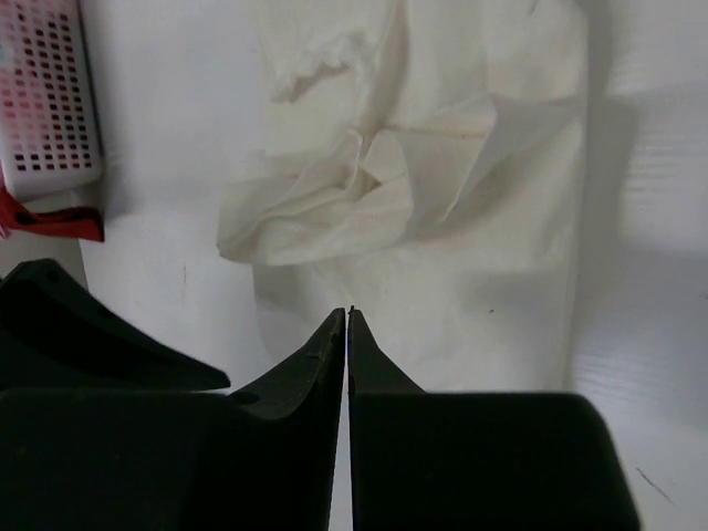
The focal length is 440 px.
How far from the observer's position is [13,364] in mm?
196

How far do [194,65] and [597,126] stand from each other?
32.2 cm

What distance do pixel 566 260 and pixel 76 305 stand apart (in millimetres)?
243

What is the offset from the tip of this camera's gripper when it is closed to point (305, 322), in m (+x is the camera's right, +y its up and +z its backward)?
(-0.039, -0.027, -0.185)

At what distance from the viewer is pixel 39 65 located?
1.468 ft

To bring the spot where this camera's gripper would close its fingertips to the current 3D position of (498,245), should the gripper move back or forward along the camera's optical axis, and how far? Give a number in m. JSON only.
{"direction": "forward", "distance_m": 0.034}

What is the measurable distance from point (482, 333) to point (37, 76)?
1.700 ft

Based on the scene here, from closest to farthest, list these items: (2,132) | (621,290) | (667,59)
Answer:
(667,59) < (621,290) < (2,132)

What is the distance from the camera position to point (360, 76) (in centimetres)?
21.0

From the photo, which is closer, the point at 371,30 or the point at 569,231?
the point at 569,231

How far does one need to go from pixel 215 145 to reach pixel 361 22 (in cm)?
19.5

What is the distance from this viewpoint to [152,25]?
39.5 cm

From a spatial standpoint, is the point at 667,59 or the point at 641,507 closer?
the point at 667,59

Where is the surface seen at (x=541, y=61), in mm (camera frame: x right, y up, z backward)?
(70, 80, -171)

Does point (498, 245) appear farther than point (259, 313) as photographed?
No

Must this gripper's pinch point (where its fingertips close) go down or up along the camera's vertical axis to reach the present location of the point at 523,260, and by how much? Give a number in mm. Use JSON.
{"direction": "up", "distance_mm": 20}

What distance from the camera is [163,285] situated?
488 mm

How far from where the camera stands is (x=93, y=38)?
0.478 metres

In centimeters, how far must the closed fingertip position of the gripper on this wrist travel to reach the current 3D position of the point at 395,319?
8.2

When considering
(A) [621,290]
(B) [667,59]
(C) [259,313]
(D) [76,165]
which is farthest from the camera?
(D) [76,165]

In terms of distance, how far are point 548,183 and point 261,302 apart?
0.262m

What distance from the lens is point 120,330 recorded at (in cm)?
24.0

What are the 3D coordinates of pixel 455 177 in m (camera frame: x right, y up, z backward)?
(0.037, 0.035, -0.177)

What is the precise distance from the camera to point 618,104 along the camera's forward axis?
0.176m

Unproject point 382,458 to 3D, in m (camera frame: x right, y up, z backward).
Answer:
(0.001, -0.014, -0.031)

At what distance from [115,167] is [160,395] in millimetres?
562

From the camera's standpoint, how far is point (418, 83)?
0.662ft
